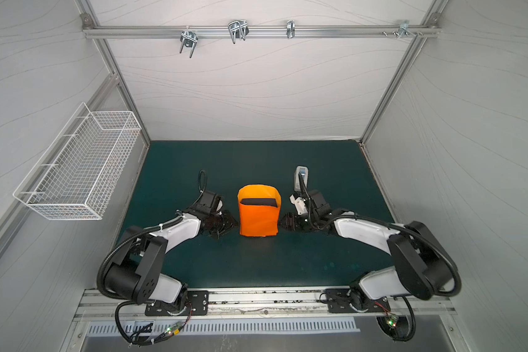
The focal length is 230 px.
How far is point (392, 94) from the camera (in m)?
1.036
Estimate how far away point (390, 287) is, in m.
0.552
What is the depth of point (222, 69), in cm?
96.5
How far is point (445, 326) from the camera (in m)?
0.716
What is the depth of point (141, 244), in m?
0.492
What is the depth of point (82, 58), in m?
0.788
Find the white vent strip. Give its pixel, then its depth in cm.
(328, 325), 71.7 cm
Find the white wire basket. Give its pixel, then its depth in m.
(79, 174), 0.703 m
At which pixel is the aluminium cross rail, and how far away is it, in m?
(420, 30), 0.808 m
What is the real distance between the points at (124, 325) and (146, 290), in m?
0.426
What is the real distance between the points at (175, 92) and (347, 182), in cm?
90.4
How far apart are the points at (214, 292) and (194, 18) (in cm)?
96.6
